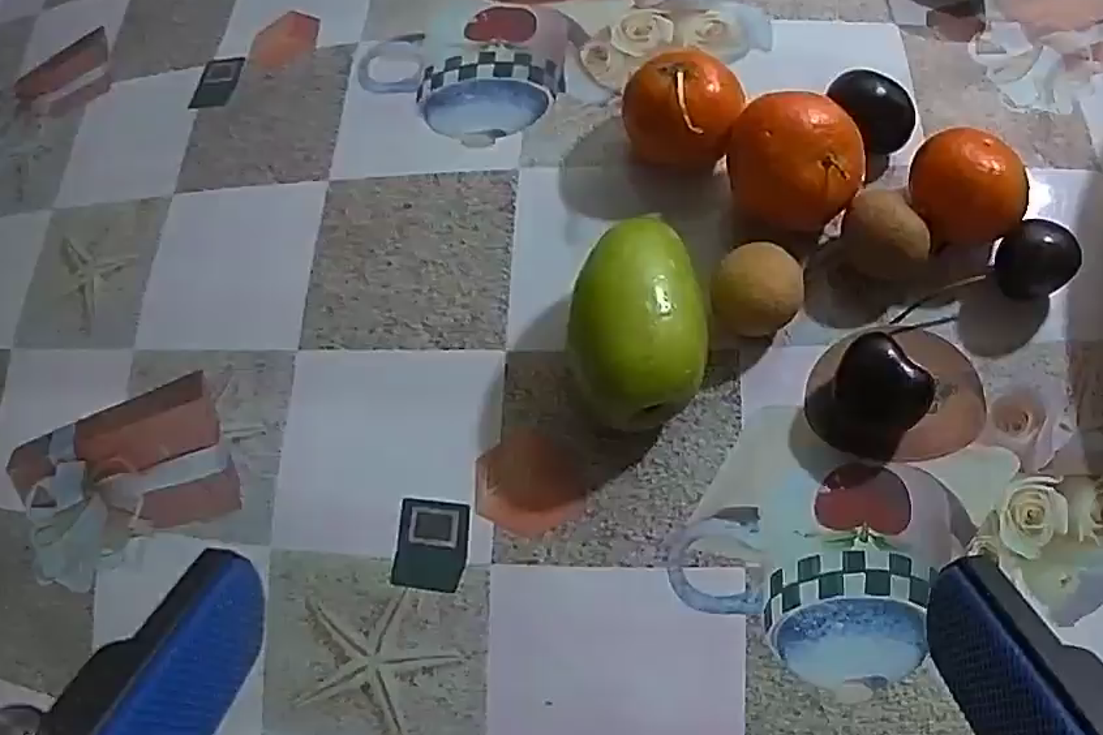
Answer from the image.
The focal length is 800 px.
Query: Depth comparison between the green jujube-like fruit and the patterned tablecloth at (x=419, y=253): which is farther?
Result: That would be the patterned tablecloth.
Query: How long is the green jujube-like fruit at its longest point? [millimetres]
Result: Around 56 mm, longest side.
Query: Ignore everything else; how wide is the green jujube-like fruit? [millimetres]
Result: Around 36 mm, I'd say.
